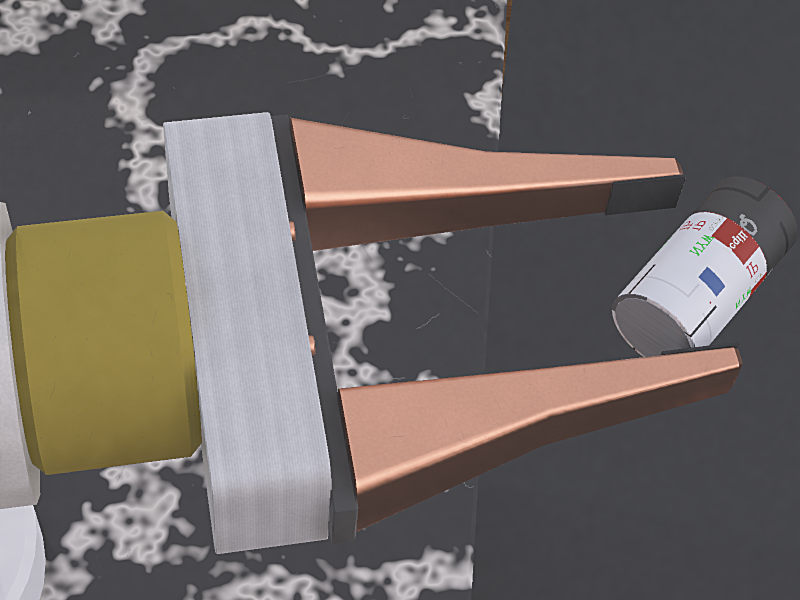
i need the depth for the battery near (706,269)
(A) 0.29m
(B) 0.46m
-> B
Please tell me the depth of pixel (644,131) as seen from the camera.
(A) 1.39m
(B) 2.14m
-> B
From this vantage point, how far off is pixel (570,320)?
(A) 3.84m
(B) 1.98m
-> B
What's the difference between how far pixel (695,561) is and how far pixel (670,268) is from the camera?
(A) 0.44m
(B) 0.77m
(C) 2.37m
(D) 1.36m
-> D
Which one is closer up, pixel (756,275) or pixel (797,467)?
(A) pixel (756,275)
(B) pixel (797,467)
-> A
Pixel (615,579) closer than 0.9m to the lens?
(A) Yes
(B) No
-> B
